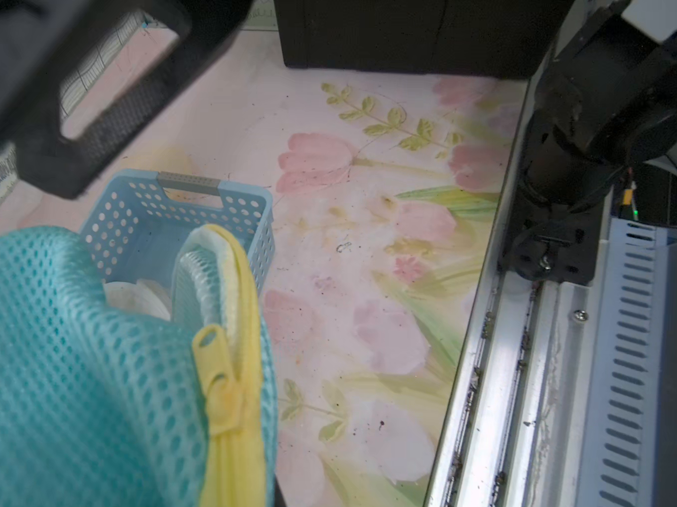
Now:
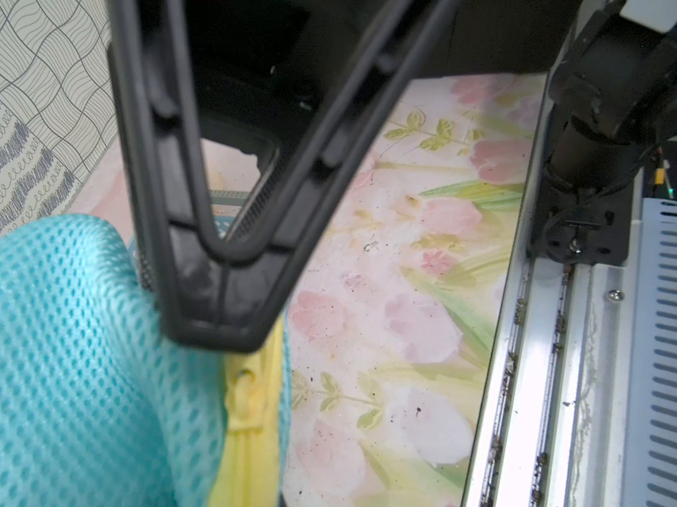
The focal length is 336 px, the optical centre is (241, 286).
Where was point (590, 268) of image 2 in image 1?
[557, 286]
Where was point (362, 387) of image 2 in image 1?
[326, 397]
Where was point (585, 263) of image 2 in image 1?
[553, 281]
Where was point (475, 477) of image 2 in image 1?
[434, 496]
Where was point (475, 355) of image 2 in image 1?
[441, 368]
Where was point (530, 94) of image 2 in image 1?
[511, 102]
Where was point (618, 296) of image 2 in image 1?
[583, 317]
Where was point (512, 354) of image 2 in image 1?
[478, 370]
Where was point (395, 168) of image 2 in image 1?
[372, 166]
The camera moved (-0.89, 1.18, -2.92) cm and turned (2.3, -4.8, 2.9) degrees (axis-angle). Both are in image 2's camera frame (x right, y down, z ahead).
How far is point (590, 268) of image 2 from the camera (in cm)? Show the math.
Same point in image 1: (557, 286)
Lens distortion: small
With the camera's turn undone = (557, 286) rotated by (-2.3, 4.8, -2.9) degrees = (615, 282)
Disparity in x = 615 - 590 = 25 px
Pixels from centre = 615 - 241 = 374 px
Depth = (focal length * move right - pixels from centre * move ahead) / disparity = (336 * (-0.89) - 374 * (-2.92)) / 25 = (-299.04 - (-1092.08)) / 25 = 793.04 / 25 = 31.7 cm
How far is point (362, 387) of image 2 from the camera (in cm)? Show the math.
Same point in image 1: (326, 397)
Lens distortion: small, but non-square pixels can throw off triangulation
Depth by eye ~ 34.2 cm
